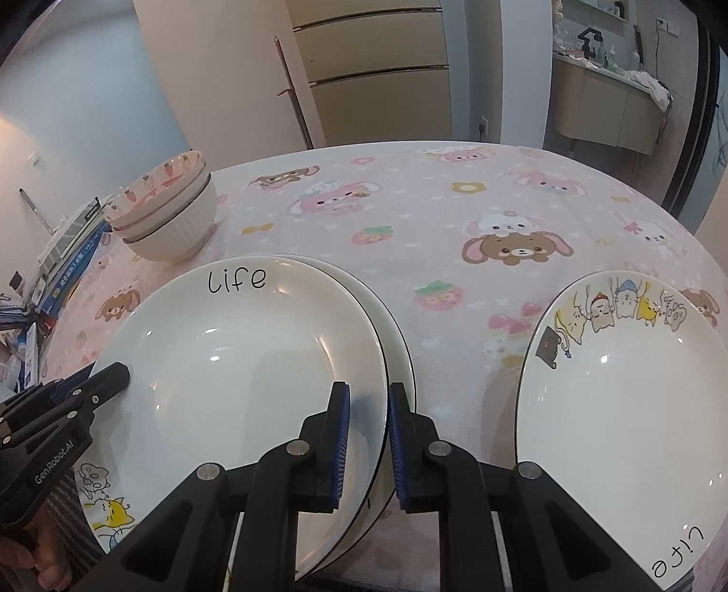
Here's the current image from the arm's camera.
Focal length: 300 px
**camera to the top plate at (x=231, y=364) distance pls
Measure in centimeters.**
17.5 centimeters

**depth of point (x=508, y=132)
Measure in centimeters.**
105.7 centimeters

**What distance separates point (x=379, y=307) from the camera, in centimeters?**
14.7 centimeters

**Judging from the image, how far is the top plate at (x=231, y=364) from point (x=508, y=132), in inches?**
54.4 inches

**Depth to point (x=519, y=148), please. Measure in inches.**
12.3 inches

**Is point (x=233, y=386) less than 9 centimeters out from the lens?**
No

